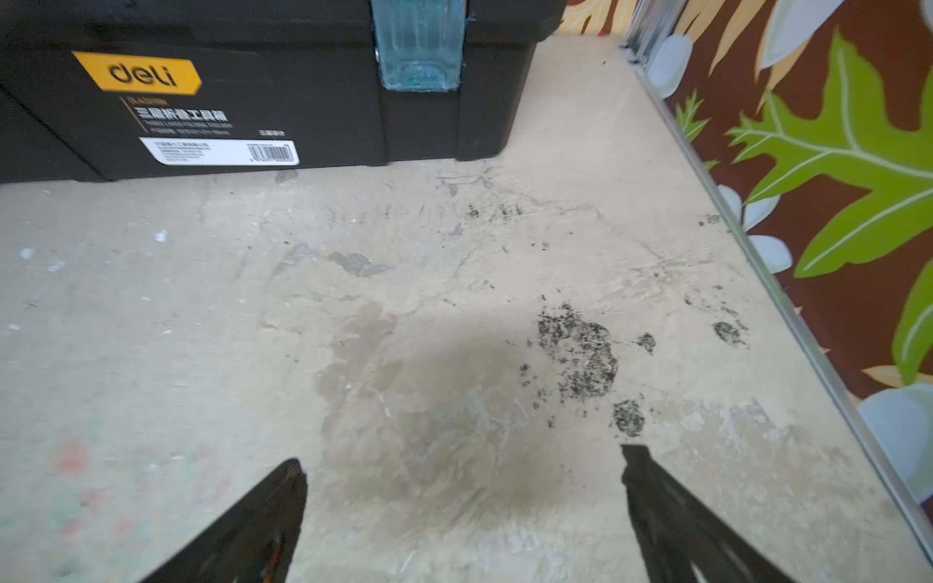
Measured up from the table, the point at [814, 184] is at 1.9 cm.
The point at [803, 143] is 2.9 cm above the table.
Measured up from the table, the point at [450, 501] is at 0.0 cm.
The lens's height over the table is 19.0 cm.
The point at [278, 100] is 5.8 cm above the table.
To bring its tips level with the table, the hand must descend 8.3 cm.
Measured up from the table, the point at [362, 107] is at 5.2 cm.
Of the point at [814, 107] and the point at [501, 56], the point at [814, 107] is lower.
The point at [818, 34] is 7.7 cm above the table.
